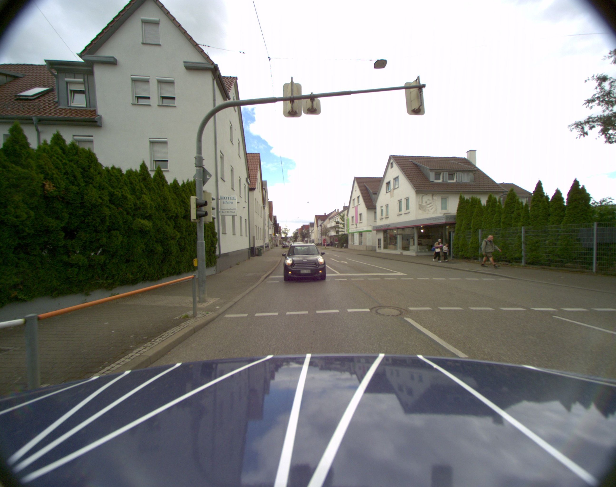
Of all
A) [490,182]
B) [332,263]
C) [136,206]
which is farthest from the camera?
[490,182]

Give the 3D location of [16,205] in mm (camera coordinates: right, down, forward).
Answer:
(-5104, -707, 3768)

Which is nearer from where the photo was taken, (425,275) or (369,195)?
(425,275)

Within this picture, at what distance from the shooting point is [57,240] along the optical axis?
4392mm

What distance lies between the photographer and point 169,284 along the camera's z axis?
762 cm

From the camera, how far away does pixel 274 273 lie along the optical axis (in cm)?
1236

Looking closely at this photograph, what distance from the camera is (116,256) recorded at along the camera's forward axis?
545 centimetres

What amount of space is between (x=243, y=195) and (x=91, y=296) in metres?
13.5

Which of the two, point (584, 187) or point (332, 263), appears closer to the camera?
point (584, 187)

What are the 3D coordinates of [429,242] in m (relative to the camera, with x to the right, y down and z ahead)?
(14.40, -0.44, 25.87)

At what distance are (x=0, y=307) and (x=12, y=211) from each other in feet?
5.55

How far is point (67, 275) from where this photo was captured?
461cm

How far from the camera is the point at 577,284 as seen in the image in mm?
8130

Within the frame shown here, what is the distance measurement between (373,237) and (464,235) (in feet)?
60.2

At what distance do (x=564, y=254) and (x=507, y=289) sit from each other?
5.23 meters

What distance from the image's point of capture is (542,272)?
10.6 meters

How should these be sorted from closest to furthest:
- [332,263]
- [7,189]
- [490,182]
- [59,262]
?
1. [7,189]
2. [59,262]
3. [332,263]
4. [490,182]

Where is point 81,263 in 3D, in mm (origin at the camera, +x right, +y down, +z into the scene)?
(-5076, 383, 4831)

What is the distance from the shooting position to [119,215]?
5518mm

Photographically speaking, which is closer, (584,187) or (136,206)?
(136,206)

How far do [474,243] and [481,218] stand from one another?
63.8 inches

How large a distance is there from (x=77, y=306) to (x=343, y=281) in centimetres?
804

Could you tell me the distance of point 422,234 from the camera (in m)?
26.4
